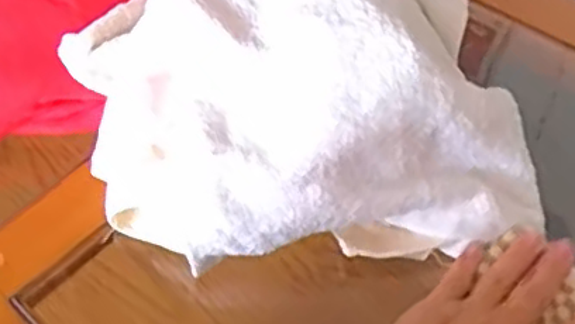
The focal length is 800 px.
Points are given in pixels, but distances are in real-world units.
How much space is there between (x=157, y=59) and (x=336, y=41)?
0.12 metres

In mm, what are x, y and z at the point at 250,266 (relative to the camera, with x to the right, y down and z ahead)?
(-44, 120, 918)

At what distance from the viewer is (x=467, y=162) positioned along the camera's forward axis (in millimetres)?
525

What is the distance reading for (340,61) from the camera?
50.5 cm

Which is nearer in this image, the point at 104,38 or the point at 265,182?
the point at 265,182

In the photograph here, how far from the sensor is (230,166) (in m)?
0.49

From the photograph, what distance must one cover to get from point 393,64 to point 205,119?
0.404ft

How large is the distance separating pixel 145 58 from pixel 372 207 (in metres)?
0.18

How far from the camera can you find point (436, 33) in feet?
1.84

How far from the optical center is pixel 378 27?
1.673ft

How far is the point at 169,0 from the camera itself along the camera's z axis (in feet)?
1.82

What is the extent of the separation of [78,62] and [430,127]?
25.8 cm

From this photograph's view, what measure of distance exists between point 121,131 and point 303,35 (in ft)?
0.47

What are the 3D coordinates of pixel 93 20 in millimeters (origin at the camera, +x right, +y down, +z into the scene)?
(-142, -104, 575)

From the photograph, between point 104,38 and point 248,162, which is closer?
point 248,162

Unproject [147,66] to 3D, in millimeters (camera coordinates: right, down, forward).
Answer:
(-97, -66, 543)

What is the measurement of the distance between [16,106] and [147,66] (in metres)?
0.11

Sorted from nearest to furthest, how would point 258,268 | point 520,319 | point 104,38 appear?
point 520,319, point 104,38, point 258,268

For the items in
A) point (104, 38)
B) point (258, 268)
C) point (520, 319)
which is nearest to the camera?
point (520, 319)

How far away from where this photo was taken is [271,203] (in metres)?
0.49

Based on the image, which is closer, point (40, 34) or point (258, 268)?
point (40, 34)

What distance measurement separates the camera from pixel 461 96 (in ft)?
1.66

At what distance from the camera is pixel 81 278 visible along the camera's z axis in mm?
911
